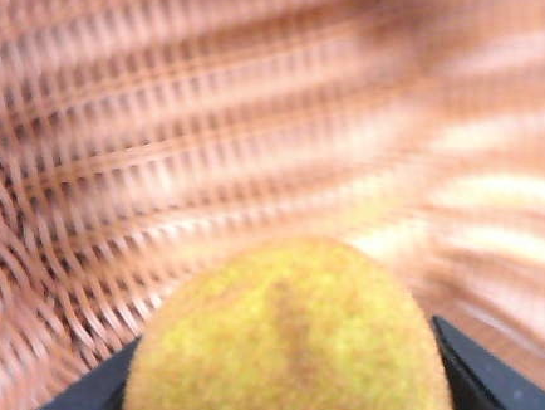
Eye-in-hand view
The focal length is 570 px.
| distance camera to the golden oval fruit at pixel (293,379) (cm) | 7.9 |
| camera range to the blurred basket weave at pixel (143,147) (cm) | 17.8 |
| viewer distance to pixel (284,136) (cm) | 18.0 |
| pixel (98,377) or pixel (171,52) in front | pixel (98,377) |
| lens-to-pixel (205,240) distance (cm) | 18.7 |
